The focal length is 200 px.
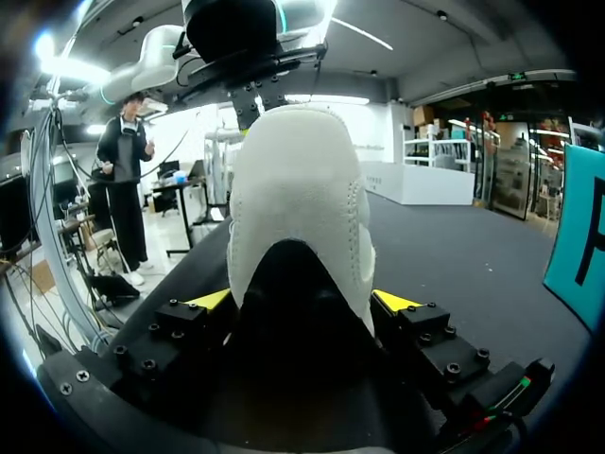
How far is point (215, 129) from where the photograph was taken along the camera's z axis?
1.705m

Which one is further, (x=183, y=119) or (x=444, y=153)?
(x=183, y=119)

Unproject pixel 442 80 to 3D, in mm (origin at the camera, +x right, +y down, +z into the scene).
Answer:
(2719, -2789, 2440)

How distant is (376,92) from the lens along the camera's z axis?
4003 mm

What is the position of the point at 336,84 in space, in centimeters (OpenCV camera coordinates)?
(76.4, -331.5, 391.8)

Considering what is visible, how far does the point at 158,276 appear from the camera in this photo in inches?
56.55

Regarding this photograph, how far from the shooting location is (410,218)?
0.340 metres

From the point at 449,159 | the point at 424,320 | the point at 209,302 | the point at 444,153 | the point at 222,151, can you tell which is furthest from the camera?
the point at 444,153

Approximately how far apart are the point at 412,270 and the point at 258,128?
0.594ft

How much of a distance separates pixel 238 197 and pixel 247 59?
14.1 centimetres

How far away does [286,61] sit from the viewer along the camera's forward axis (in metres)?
0.139

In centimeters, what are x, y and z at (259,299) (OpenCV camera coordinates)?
(-1.7, 2.8, 7.0)

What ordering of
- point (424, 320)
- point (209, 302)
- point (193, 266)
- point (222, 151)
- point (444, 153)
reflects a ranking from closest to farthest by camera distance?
point (424, 320), point (209, 302), point (193, 266), point (222, 151), point (444, 153)

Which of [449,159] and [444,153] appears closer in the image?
[449,159]

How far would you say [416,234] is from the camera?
10.46 inches

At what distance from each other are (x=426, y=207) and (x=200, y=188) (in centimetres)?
242.8

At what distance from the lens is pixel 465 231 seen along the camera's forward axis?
262mm

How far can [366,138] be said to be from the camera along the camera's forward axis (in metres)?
4.304

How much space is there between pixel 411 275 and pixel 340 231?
13.6 centimetres

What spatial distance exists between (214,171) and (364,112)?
12.761ft

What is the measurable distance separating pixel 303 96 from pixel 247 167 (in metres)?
4.825

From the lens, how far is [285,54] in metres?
0.133

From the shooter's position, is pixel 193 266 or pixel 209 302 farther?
pixel 193 266
